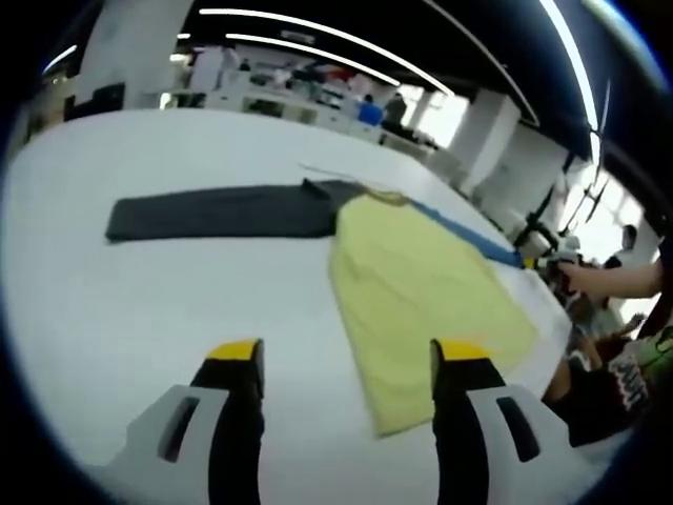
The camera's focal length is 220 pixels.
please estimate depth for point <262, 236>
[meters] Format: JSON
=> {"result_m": 0.246}
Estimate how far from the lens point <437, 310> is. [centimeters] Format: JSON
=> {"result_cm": 24.9}
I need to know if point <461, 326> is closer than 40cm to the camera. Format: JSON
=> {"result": true}
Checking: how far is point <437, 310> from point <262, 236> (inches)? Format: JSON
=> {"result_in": 9.0}
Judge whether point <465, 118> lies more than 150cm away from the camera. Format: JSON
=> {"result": true}
